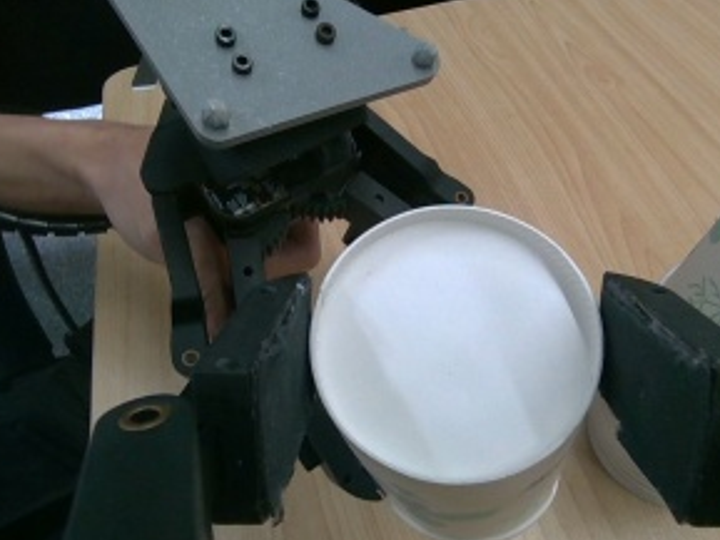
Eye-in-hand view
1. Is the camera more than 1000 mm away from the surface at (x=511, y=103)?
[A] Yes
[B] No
[B]
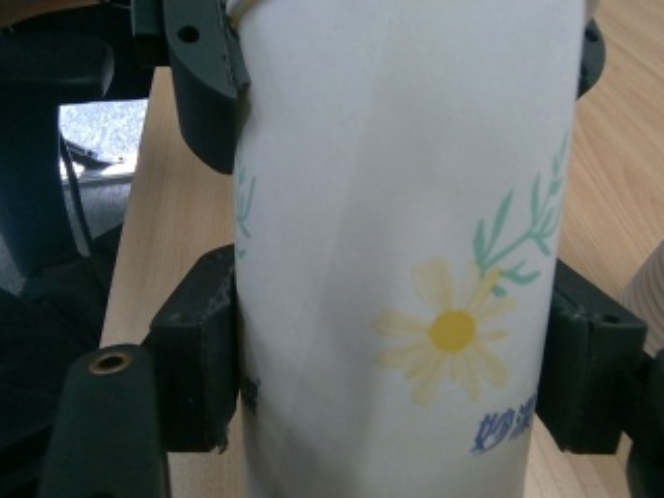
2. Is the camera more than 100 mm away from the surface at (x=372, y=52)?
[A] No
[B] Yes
[A]
